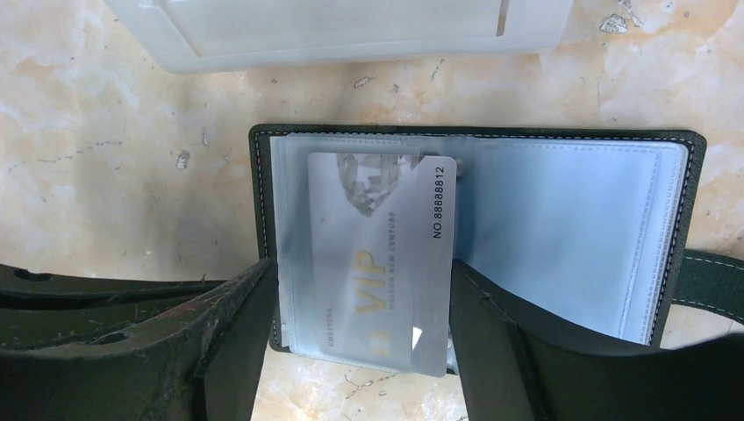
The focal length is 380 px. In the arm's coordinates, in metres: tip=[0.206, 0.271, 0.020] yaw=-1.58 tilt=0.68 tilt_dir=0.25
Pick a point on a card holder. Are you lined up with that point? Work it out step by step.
Card holder: at (575, 197)
Spot straight below the gripper: (362, 265)
Offset right in the image ≈ 0.075 m
Offset up in the image ≈ 0.030 m
Image right, in the arm's axes = (cos(yaw), sin(yaw)) = (cos(-1.58), sin(-1.58)) = (-0.009, -1.000)
Image up, in the arm's axes = (-sin(yaw), cos(yaw)) = (1.000, -0.009)
Move = offset right × image right + offset up × image up = 0.075 × (-0.009, -1.000) + 0.030 × (1.000, -0.009) = (0.029, -0.075) m
New position = tip + move = (0.206, 0.271) + (0.029, -0.075) = (0.235, 0.196) m
Distance to move = √(0.029² + (-0.075)²) = 0.080 m
Lined up (within 0.02 m)? 0.080 ≥ 0.02, so no
